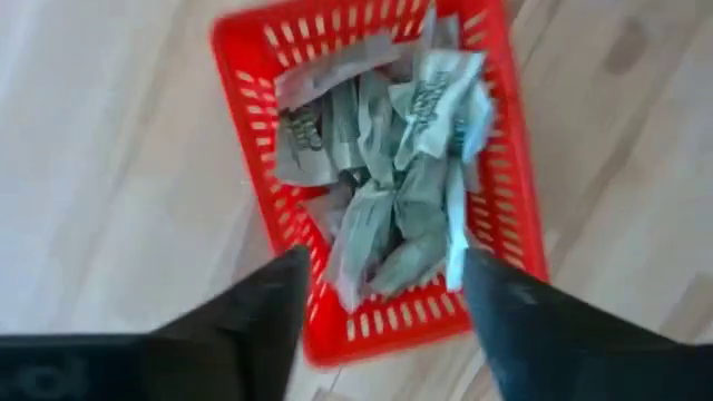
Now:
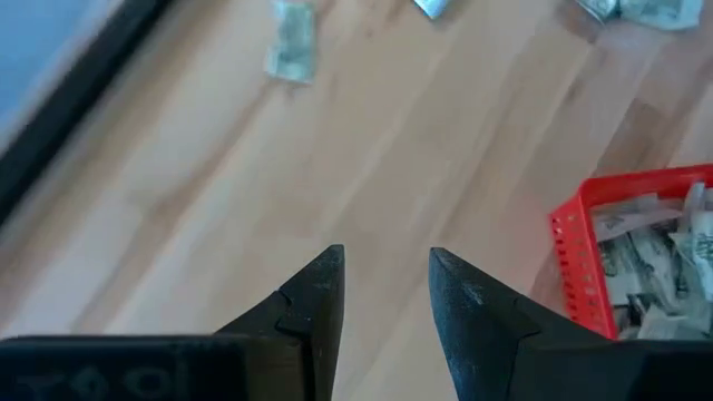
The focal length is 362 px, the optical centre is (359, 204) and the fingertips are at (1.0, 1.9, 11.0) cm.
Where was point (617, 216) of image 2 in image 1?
[330, 70]
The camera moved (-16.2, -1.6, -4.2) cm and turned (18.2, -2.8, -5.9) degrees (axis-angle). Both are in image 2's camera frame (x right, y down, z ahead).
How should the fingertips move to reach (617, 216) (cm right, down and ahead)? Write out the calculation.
In image 1: (330, 70)
Lens distortion: small
With the camera's turn undone = (330, 70) rotated by (-18.2, 2.8, 5.9) degrees = (356, 189)
Shift in x = 356 − 617 = -261 px
Pixels from centre = 356 − 359 = -3 px
Depth = (focal length × move right − pixels from centre × move ahead) ÷ shift = (362 × (-16.2) − (-3) × (-4.2)) ÷ (-261) = (-5864.4 − 12.6) ÷ (-261) = -5877 ÷ (-261) = 22.5 cm
Right of the camera ≈ 16.3 cm
Down from the camera ≈ 0.8 cm
From the fingertips = (right, down, depth) − fingertips = (16.3, 0.8, 22.5) − (1.0, 1.9, 11.0) = (15.3, -1.1, 11.5) cm
Would closing now pinch that exact spot? no
